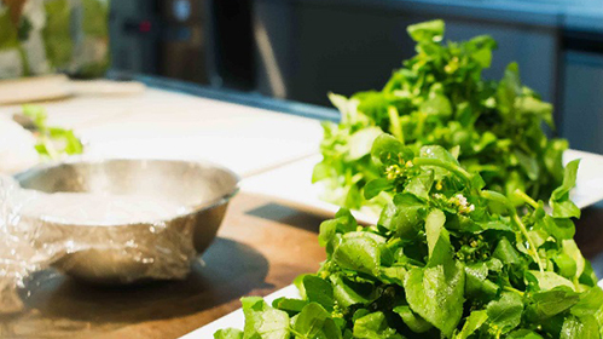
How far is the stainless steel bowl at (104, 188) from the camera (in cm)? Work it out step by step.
Edge pixels: (15, 178), (239, 178)
True size ~ 24.8 cm
Size in pixels = 239 - 15 = 224 px
Focal length ~ 960 px
Depth = focal length * true size / size in pixels = 960 * 24.8 / 224 = 106.3 cm
